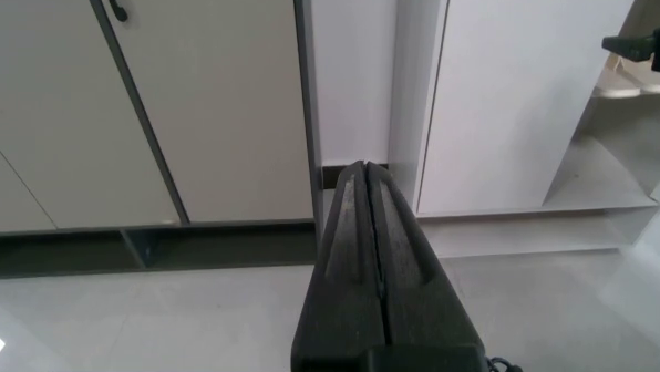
(1) Depth to point (600, 144), please. I need it in mm. Digits only.
Solution: 757
(2) What's the range from the camera to point (84, 326) (mm)? Digits only.
Solution: 643
(3) Guess how far point (61, 22) is from the lens. I need it in mm. Digits only.
Solution: 428
(4) Point (213, 310) is how far from point (182, 245) (mm)? Digits only.
Solution: 160
(5) i need the depth for point (64, 244)
I need it in mm. Digits only.
Solution: 743
(6) Can you tell how far point (182, 245) is from the camera (mm)? Digits only.
Solution: 739
(7) What's the depth to point (213, 310) (mm)? Digits only.
Solution: 660
(8) Using depth, how far is point (64, 244) from point (600, 144) (mm)? Digits only.
Solution: 1147
